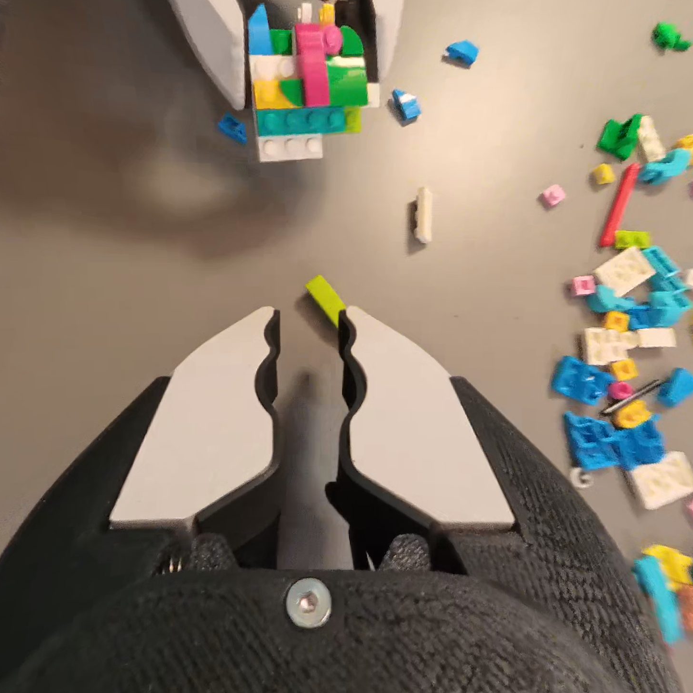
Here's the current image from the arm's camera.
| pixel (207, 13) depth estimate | 4 in. |
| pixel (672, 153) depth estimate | 8 in. |
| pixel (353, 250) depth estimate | 7 in. |
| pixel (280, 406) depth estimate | 6 in. |
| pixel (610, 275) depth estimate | 7 in. |
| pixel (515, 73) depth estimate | 8 in. |
